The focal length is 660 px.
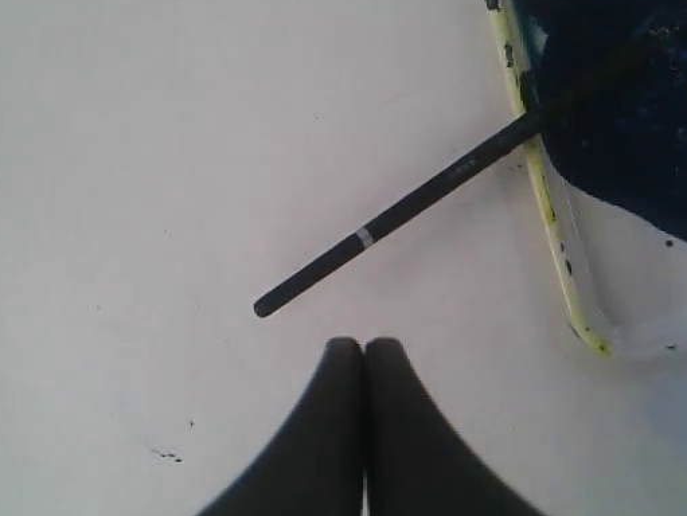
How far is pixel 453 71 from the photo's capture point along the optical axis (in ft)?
1.092

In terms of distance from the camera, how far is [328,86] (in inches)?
12.84

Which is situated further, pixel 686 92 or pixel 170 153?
pixel 686 92

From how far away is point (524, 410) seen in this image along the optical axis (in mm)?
320

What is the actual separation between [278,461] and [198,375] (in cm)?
23.6

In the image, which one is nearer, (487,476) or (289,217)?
(487,476)

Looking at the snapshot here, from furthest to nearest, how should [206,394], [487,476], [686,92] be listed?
[686,92] → [206,394] → [487,476]

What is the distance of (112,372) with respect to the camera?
304 millimetres

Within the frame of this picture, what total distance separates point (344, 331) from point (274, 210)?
0.067 m

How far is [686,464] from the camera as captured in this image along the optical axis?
324 mm

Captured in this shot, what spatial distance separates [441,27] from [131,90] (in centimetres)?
15.9

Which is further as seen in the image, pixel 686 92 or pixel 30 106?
pixel 686 92

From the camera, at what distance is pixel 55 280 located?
30.5 cm

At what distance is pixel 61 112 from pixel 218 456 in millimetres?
175

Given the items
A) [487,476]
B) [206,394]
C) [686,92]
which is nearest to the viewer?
[487,476]

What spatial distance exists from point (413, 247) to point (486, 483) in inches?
9.82

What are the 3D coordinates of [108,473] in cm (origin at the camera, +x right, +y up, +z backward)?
(-10.2, -9.3, -29.9)

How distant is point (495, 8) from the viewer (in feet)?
1.067

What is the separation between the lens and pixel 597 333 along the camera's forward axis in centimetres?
31.7

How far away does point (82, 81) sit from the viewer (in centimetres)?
31.5

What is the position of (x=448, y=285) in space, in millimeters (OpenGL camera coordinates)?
(51, -13, -323)

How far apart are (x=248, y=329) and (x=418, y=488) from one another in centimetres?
24.3

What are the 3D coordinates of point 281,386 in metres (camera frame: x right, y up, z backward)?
(-0.028, -0.059, -0.311)
